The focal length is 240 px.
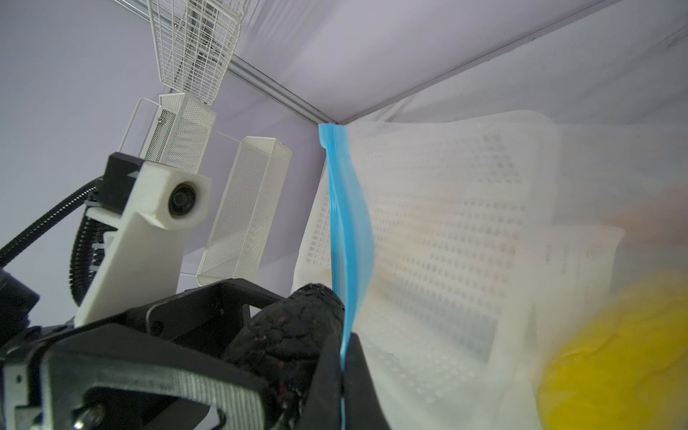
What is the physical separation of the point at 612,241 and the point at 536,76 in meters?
0.205

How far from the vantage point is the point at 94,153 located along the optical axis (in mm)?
474

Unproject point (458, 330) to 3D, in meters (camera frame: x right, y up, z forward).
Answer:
(0.145, -0.141, 0.295)

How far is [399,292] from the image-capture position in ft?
1.240

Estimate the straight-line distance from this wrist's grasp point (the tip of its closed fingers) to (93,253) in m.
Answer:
0.169

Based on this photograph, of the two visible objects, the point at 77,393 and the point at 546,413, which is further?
the point at 546,413

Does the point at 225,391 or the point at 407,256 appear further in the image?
the point at 407,256

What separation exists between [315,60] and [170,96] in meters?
0.295

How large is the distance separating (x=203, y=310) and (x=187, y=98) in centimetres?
40.1

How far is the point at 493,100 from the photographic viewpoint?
0.343 meters

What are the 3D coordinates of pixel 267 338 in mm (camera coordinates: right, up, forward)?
(-29, -49, 97)

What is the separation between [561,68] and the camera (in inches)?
11.27

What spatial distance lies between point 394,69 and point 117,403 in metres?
0.544

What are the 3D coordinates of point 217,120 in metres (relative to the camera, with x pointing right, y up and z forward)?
(-0.307, 0.204, 0.604)

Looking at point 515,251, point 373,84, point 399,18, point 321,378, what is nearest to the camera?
point 321,378

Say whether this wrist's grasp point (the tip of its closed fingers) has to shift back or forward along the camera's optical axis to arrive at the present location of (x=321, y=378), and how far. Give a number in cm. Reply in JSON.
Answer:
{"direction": "back", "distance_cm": 2.4}

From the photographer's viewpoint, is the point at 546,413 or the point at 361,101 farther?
the point at 361,101

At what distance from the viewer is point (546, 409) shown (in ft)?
0.693

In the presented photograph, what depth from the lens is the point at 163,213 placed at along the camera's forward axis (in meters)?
0.128

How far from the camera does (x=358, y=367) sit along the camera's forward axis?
0.074 metres

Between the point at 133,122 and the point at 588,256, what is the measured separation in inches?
29.40

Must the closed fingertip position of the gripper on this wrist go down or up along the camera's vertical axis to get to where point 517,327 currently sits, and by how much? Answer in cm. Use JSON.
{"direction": "down", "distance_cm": 6.6}

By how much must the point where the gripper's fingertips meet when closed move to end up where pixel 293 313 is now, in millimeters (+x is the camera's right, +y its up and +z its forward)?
(-20, 6, 14)

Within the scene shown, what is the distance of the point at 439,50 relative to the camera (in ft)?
1.344

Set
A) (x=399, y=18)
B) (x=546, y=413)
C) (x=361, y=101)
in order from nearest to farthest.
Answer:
(x=546, y=413)
(x=399, y=18)
(x=361, y=101)

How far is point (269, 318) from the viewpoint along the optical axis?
0.344 feet

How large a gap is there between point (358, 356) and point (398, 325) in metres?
0.320
